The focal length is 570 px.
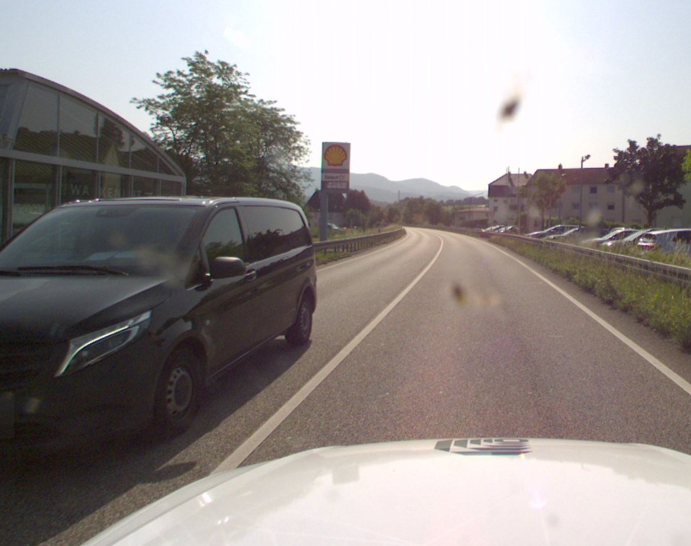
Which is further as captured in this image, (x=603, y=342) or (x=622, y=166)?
(x=622, y=166)

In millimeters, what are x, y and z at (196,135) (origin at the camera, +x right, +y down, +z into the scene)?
(-12474, -12102, 53761)

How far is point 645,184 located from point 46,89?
41857mm

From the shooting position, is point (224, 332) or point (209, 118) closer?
point (224, 332)

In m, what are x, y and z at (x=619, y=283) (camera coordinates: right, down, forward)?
(5.34, 0.23, 10.41)

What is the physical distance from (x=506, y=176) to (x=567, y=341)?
5896cm

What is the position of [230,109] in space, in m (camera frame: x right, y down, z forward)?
(-11.38, -16.88, 62.53)

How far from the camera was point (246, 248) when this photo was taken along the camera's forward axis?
6.18 metres

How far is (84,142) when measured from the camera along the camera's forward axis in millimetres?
28879

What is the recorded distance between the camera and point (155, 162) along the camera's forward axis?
95.7 ft

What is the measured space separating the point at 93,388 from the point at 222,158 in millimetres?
51124

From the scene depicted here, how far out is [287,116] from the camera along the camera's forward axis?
72.0m

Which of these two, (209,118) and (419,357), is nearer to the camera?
(419,357)

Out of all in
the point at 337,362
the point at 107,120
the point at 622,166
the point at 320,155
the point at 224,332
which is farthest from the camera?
the point at 622,166

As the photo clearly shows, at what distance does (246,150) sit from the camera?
54.5m

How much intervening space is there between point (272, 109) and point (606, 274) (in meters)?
64.5

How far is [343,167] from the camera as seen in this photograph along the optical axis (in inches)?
1548

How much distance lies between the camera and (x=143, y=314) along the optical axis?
5166mm

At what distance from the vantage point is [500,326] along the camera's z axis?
27.3 ft

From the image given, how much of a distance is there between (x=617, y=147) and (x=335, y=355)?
48.2 meters

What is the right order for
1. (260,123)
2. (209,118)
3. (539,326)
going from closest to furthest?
1. (539,326)
2. (209,118)
3. (260,123)

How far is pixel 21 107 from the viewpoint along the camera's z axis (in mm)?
21882

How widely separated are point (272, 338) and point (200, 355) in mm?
1564
